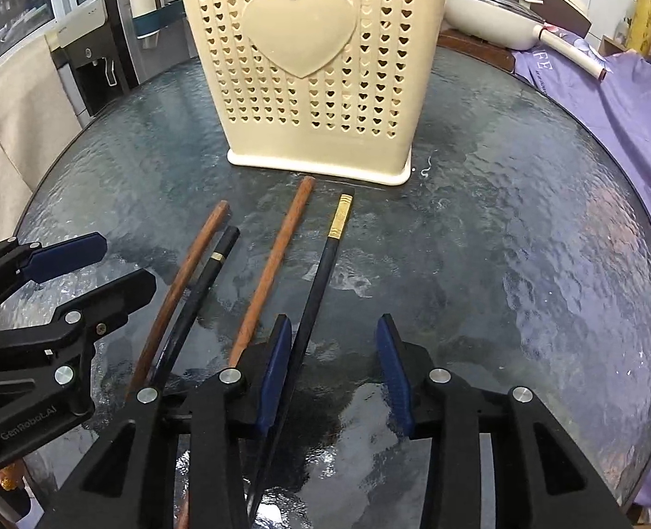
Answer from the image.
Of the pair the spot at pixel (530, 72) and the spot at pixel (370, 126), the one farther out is the spot at pixel (530, 72).
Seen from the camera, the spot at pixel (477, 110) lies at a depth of 9.7 inches.
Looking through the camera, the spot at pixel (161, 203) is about 7.1 inches away.
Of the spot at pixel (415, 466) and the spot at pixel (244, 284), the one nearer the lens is the spot at pixel (415, 466).
